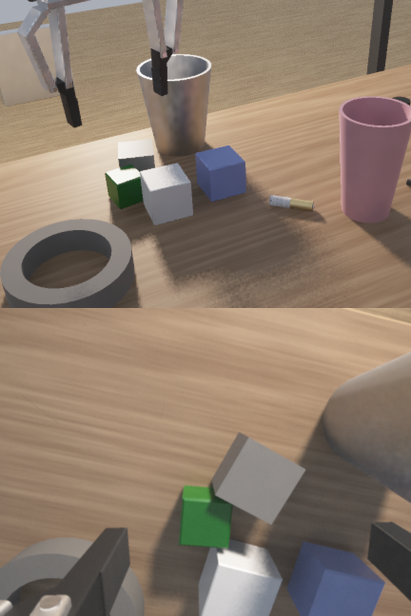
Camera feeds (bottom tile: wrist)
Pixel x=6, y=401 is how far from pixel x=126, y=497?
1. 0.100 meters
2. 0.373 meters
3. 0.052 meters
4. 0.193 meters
1

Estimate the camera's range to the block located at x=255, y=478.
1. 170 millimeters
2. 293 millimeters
1

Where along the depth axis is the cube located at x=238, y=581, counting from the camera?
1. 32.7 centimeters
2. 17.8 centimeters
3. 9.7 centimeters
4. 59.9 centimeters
2

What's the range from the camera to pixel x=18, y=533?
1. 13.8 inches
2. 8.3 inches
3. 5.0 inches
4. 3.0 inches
2

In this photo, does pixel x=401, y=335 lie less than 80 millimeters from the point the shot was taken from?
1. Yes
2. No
2

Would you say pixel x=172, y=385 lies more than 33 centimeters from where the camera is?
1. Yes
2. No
2

